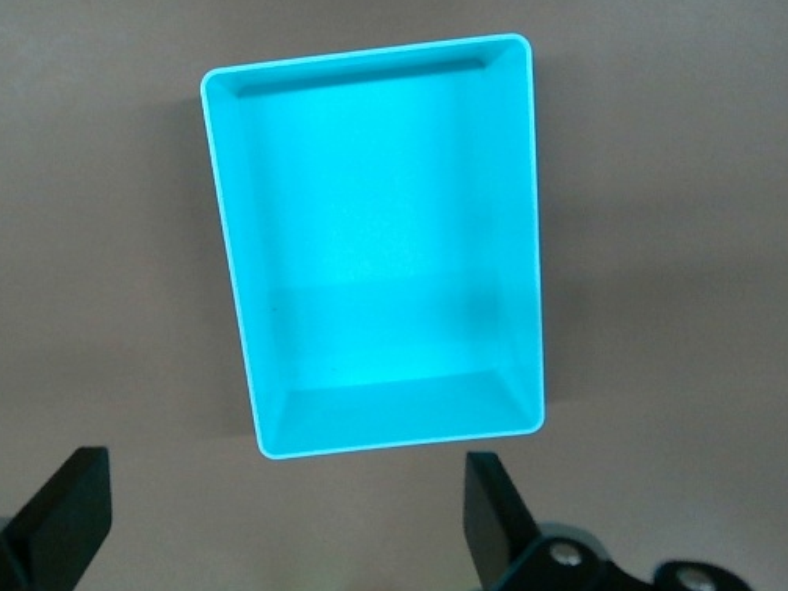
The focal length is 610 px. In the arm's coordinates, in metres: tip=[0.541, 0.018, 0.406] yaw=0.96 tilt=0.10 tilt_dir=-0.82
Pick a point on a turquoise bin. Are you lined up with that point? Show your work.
Turquoise bin: pixel (384, 243)
Spot straight below the gripper: (325, 217)
Gap right in the image ≈ 0.054 m
Gap up in the image ≈ -0.025 m
Image right, in the arm's axes = (cos(yaw), sin(yaw)) = (cos(0.96), sin(0.96)) = (0.574, 0.819)
Image up, in the arm's axes = (-sin(yaw), cos(yaw)) = (-0.819, 0.574)
Move = gap right × image right + gap up × image up = 0.054 × (0.574, 0.819) + (-0.025) × (-0.819, 0.574) = (0.051, 0.030) m
New position = tip + move = (0.541, 0.018) + (0.051, 0.030) = (0.592, 0.048) m
Length of the move = √(0.051² + 0.030²) = 0.059 m
Lined up (within 0.02 m)? 0.059 ≥ 0.02, so no
